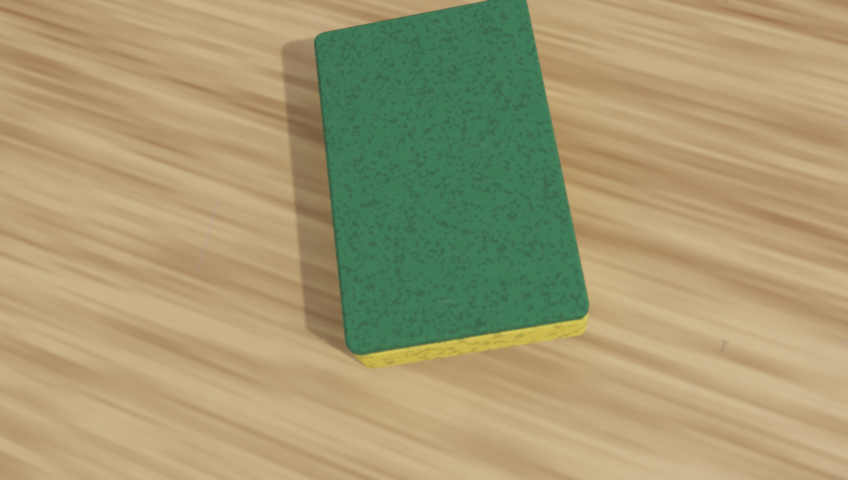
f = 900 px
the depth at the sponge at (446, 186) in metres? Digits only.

0.247

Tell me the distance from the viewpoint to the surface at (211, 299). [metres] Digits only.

0.272

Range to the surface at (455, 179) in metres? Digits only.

0.247

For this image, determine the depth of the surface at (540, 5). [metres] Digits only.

0.291

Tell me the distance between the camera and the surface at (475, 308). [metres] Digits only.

0.234

